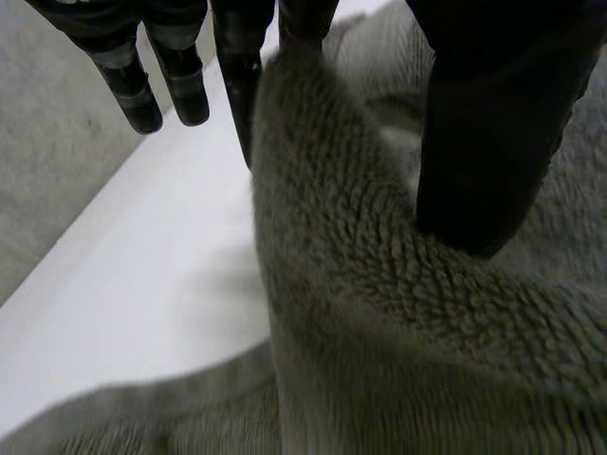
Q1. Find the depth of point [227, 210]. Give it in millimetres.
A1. around 369 millimetres

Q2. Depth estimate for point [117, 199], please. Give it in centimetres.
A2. around 53 centimetres

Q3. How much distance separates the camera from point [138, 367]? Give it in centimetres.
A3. around 29 centimetres

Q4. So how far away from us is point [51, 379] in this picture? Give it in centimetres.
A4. around 33 centimetres

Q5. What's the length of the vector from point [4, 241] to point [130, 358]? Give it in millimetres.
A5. around 341 millimetres

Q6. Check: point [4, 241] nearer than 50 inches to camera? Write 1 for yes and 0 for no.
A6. 1

